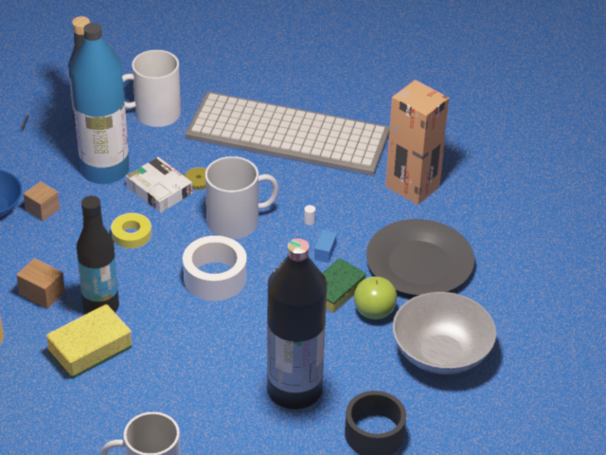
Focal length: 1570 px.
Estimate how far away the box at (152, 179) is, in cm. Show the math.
True size ~ 9.7 cm
Endpoints: (138, 168), (180, 200)
Apparent size = sqrt((180 - 138)**2 + (200 - 168)**2) = 53 px
Depth = focal length * true size / apparent size = 1570 * 9.7 / 53 = 287.3 cm
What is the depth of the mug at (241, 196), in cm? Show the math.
True size ~ 13.5 cm
Endpoints: (241, 158), (241, 237)
Apparent size = 237 - 158 = 79 px
Depth = focal length * true size / apparent size = 1570 * 13.5 / 79 = 268.3 cm
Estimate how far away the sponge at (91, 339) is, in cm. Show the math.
True size ~ 12.0 cm
Endpoints: (55, 358), (124, 324)
Apparent size = sqrt((124 - 55)**2 + (358 - 324)**2) = 77 px
Depth = focal length * true size / apparent size = 1570 * 12.0 / 77 = 244.7 cm
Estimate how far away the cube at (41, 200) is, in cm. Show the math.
True size ~ 6.3 cm
Endpoints: (27, 211), (55, 190)
Apparent size = sqrt((55 - 27)**2 + (211 - 190)**2) = 35 px
Depth = focal length * true size / apparent size = 1570 * 6.3 / 35 = 282.6 cm
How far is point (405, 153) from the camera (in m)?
2.728
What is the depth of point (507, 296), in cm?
262.4
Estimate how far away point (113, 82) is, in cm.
266.4
